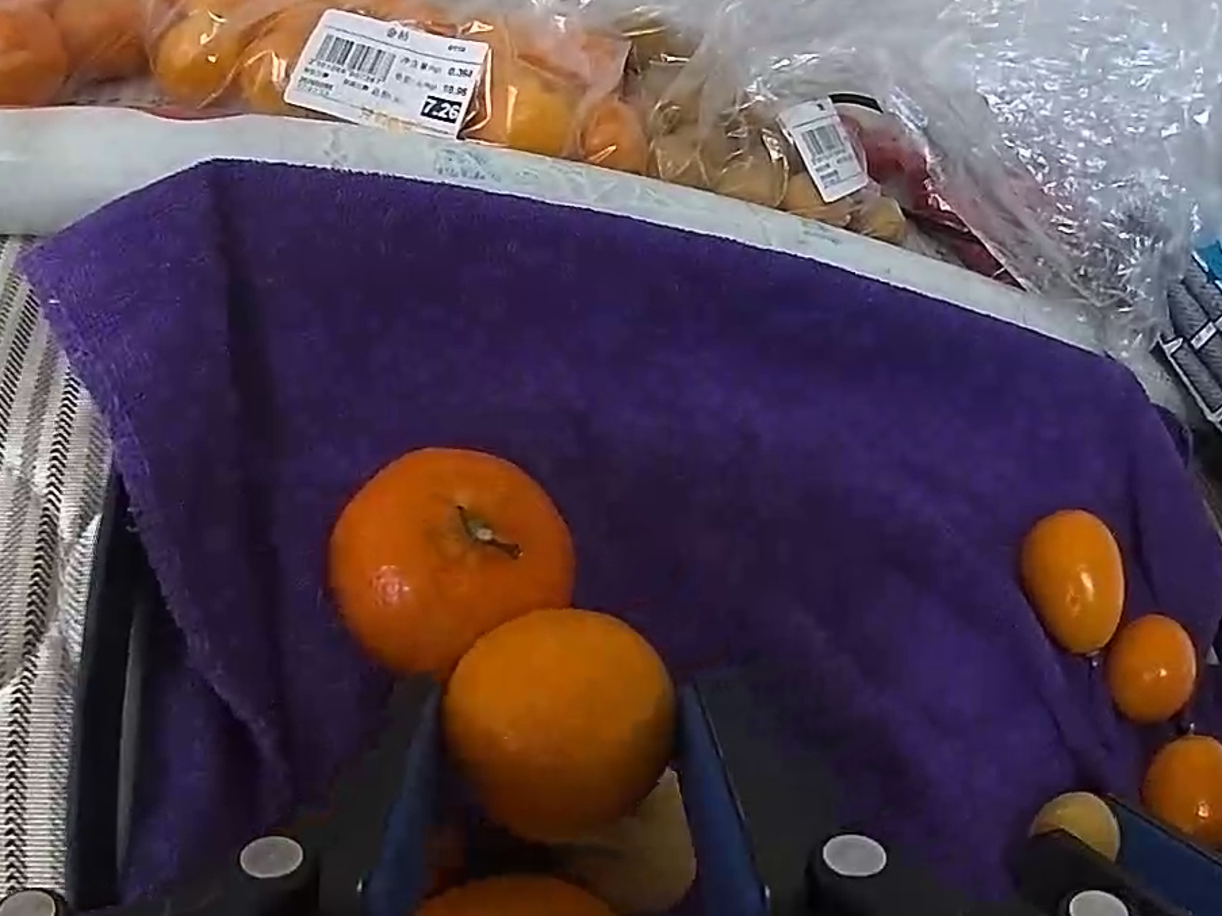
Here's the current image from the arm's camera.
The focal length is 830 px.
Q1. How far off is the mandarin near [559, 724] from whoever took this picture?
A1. Roughly 0.105 meters.

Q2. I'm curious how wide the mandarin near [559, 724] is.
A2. Roughly 0.031 meters.

